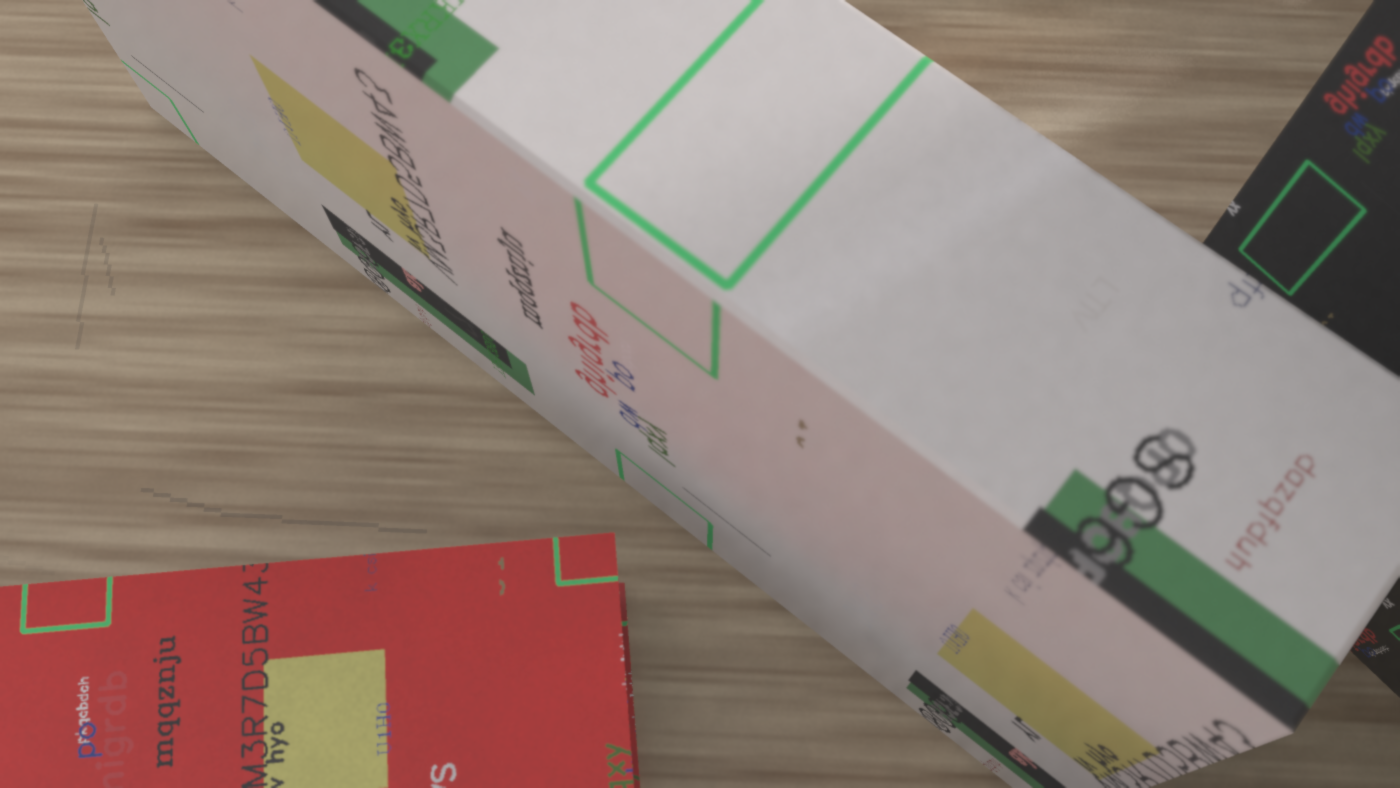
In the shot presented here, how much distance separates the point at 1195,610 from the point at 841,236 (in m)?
0.049

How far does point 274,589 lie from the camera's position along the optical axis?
0.702 feet

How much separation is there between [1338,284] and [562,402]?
0.111m

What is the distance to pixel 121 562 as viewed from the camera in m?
0.248

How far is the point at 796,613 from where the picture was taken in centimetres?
24.2

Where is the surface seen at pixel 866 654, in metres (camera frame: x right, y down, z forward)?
(0.025, 0.038, 0.231)

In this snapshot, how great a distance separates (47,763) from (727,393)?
10.6 centimetres

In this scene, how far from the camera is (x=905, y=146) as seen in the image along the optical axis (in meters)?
0.160

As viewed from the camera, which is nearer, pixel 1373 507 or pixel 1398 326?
pixel 1373 507

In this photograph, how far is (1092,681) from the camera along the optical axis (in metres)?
0.168

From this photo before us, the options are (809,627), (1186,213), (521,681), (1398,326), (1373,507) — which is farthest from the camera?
(1186,213)

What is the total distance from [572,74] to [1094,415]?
0.063m

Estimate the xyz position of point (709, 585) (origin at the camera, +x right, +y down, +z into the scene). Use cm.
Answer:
(0.1, 3.0, 24.6)

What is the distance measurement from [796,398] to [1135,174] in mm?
134

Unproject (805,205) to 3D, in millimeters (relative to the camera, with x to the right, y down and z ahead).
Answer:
(11, -19, 157)

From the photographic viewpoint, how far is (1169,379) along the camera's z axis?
5.94 inches

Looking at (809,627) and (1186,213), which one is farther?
(1186,213)

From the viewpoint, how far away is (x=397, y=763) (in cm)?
20.6

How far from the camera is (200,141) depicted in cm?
26.8

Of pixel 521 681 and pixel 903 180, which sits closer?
pixel 903 180

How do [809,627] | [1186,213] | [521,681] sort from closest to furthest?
[521,681], [809,627], [1186,213]

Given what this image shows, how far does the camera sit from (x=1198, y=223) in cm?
26.8

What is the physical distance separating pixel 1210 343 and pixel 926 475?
0.030 metres
